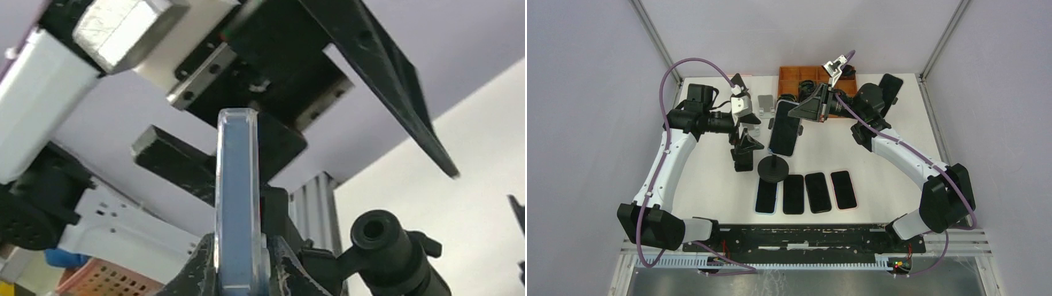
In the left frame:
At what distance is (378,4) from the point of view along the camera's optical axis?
0.694 m

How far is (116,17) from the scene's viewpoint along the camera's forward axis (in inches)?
8.30

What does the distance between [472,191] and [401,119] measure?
39.1 centimetres

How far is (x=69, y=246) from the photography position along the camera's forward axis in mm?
495

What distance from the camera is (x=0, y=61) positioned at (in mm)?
754

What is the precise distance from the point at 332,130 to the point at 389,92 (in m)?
0.574

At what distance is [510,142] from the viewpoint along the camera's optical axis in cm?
59.3

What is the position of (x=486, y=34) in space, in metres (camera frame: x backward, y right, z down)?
(-0.714, 0.313, -0.157)

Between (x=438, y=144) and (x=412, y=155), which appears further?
(x=412, y=155)

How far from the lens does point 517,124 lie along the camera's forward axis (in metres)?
0.603

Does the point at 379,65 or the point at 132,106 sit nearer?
the point at 379,65

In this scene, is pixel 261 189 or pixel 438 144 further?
pixel 261 189

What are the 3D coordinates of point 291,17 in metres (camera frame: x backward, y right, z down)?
(-0.248, 0.014, -0.063)

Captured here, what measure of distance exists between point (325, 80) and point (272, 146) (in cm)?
5.0

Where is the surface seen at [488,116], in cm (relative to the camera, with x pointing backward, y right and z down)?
(-64.6, 28.9, -3.9)

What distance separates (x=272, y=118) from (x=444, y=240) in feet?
1.201

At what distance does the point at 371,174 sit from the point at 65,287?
2.023 ft

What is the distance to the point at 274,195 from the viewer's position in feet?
1.024

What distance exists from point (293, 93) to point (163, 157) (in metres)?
0.087

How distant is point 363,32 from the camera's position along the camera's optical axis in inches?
9.45

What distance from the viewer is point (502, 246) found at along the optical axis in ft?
1.668

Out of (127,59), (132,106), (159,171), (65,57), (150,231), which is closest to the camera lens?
(127,59)

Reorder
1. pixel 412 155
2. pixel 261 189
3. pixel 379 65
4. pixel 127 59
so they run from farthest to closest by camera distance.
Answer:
pixel 412 155 → pixel 261 189 → pixel 379 65 → pixel 127 59
